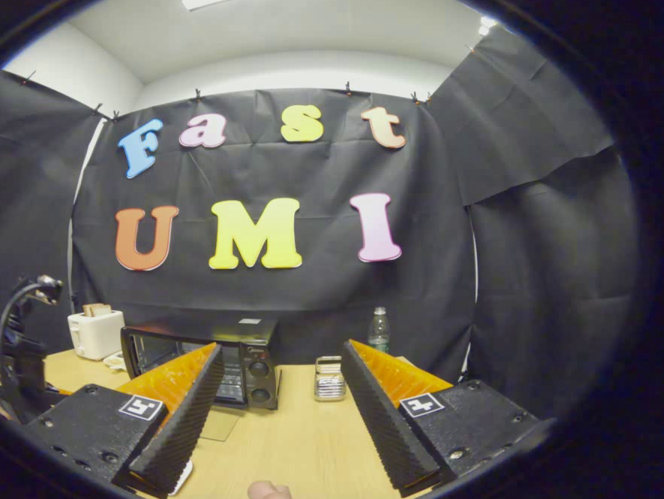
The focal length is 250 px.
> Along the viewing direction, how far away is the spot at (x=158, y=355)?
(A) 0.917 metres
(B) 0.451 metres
(B) 0.451 metres
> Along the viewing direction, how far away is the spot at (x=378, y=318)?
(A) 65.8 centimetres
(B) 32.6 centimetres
(A) 65.8 centimetres
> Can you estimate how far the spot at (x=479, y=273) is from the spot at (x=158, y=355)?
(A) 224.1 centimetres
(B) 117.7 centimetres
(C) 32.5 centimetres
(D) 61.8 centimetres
(B) 117.7 centimetres
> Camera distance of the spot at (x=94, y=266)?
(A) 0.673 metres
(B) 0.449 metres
(A) 0.673 metres
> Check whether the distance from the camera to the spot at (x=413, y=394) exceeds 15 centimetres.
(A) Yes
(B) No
(B) No
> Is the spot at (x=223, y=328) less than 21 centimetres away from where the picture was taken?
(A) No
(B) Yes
(A) No
